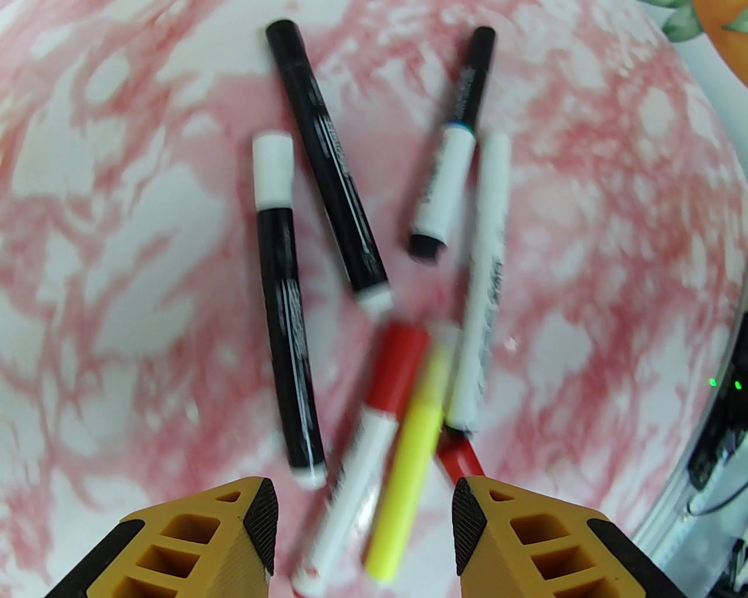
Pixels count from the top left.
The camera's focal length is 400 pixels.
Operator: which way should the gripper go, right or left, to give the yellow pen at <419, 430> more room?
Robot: Left.
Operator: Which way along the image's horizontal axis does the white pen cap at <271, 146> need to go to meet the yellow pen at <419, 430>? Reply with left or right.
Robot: Right.
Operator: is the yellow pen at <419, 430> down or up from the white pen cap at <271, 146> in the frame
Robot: Down.
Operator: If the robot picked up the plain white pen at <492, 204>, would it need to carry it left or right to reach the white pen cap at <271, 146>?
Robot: Left.
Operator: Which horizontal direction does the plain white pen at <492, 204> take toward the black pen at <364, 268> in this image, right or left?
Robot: Left.
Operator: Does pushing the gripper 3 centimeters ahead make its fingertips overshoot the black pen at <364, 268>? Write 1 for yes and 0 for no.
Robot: 0
